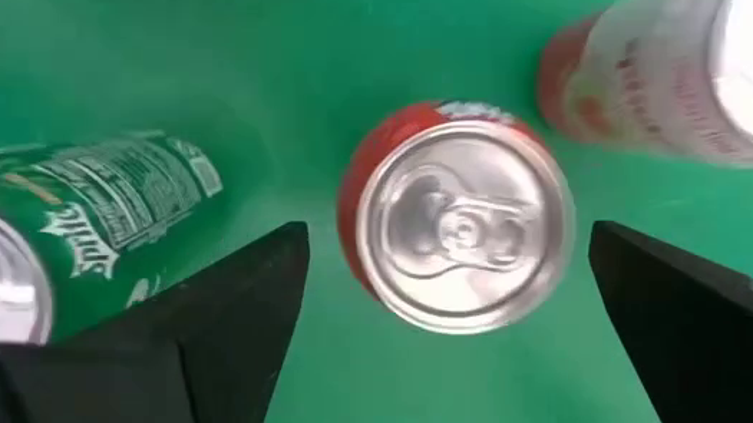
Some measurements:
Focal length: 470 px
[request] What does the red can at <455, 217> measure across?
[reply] A grasp on the red can at <455, 217> requires a jaw opening of about 60 mm.
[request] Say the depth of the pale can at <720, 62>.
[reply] In this image, the depth of the pale can at <720, 62> is roughly 119 mm.
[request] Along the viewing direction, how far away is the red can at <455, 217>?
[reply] The distance from the camera to the red can at <455, 217> is 115 mm.
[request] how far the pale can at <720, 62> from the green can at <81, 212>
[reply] Measured point to point, the pale can at <720, 62> and the green can at <81, 212> are 169 mm apart.
